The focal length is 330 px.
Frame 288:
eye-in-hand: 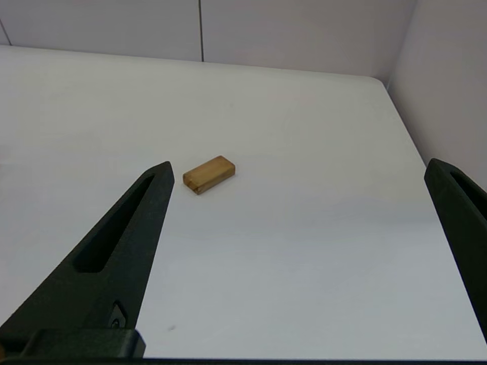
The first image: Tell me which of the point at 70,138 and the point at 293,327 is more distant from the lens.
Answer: the point at 70,138
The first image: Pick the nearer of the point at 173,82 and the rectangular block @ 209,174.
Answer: the rectangular block @ 209,174
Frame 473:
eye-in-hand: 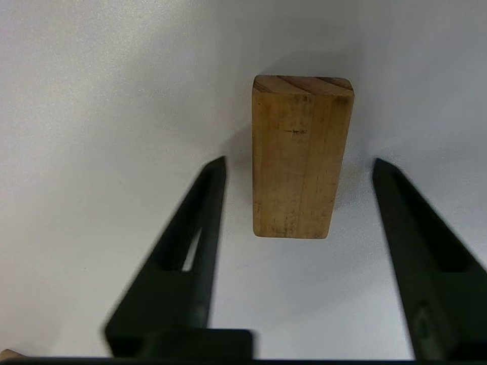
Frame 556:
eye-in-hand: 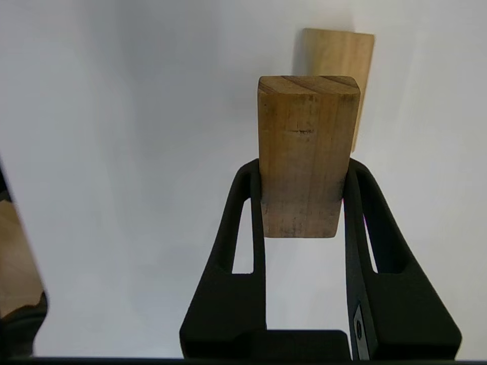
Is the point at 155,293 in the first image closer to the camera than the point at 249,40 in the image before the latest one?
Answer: no
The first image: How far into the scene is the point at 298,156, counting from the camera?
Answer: 0.455 metres
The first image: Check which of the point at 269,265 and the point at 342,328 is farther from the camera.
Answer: the point at 269,265
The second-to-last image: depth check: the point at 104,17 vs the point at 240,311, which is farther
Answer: the point at 240,311
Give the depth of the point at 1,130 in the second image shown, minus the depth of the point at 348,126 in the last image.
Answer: 0.045 metres
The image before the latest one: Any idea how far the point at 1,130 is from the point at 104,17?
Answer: 0.075 metres
